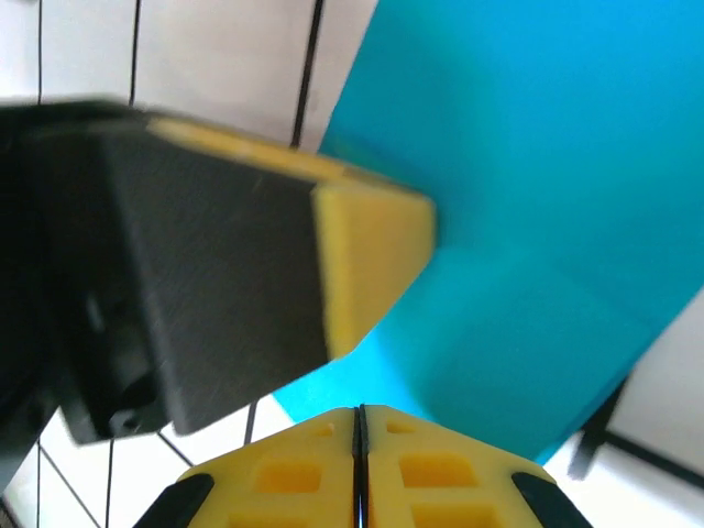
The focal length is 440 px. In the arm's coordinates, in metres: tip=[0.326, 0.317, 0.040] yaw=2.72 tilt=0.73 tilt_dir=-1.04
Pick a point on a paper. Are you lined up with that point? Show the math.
Paper: pixel (529, 220)
Where the gripper would land, going straight down: (423, 391)
Gap right in the image ≈ 0.028 m
Gap up in the image ≈ 0.043 m
Image right, in the arm's axes = (cos(yaw), sin(yaw)) = (cos(2.72), sin(2.72)) = (-0.912, 0.409)
Image up, in the arm's axes = (-sin(yaw), cos(yaw)) = (-0.409, -0.912)
Move = gap right · image right + gap up · image up = 0.028 · (-0.912, 0.409) + 0.043 · (-0.409, -0.912) = (-0.043, -0.028) m
New position = tip + move = (0.326, 0.317) + (-0.043, -0.028) = (0.283, 0.289) m
Distance to move = √((-0.043)² + (-0.028)²) = 0.051 m
Lined up (within 0.02 m)? 0.051 ≥ 0.02, so no
